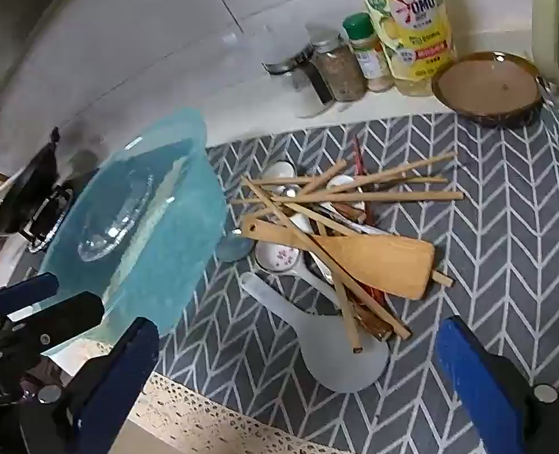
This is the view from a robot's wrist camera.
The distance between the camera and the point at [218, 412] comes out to 28.2 cm.
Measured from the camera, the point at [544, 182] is 25.0 cm away.
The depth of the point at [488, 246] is 25.1 cm.
